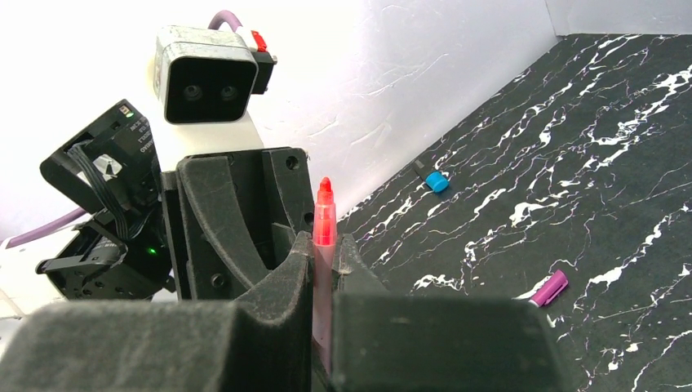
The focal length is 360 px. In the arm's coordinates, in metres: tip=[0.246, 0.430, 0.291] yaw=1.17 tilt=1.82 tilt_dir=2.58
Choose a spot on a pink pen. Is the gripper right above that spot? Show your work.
Pink pen: at (325, 207)
Going straight down, the gripper lands: below the image
Gap right in the image ≈ 0.011 m
Gap up in the image ≈ -0.005 m (measured parallel to the ground, though from here the point appears above the landing spot)
Image right, in the arm's axes = (cos(yaw), sin(yaw)) = (cos(1.17), sin(1.17)) = (0.390, 0.921)
Image up, in the arm's axes = (-sin(yaw), cos(yaw)) = (-0.921, 0.390)
Move = gap right × image right + gap up × image up = 0.011 × (0.390, 0.921) + (-0.005) × (-0.921, 0.390) = (0.009, 0.008) m
Goal = tip + move = (0.246, 0.430) + (0.009, 0.008) = (0.255, 0.438) m
Length of the move = √(0.009² + 0.008²) = 0.012 m
Lined up (within 0.02 m)? 0.012 < 0.02, so yes
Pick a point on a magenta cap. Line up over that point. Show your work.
Magenta cap: at (556, 283)
Going straight down, the gripper lands: below the image
Gap right in the image ≈ 0.091 m
Gap up in the image ≈ 0.126 m
Image right, in the arm's axes = (cos(yaw), sin(yaw)) = (cos(1.17), sin(1.17)) = (0.390, 0.921)
Image up, in the arm's axes = (-sin(yaw), cos(yaw)) = (-0.921, 0.390)
Move = gap right × image right + gap up × image up = 0.091 × (0.390, 0.921) + 0.126 × (-0.921, 0.390) = (-0.081, 0.133) m
Goal = tip + move = (0.246, 0.430) + (-0.081, 0.133) = (0.165, 0.563) m
Length of the move = √((-0.081)² + 0.133²) = 0.156 m
Lined up before the move (within 0.02 m)? 0.156 ≥ 0.02, so no
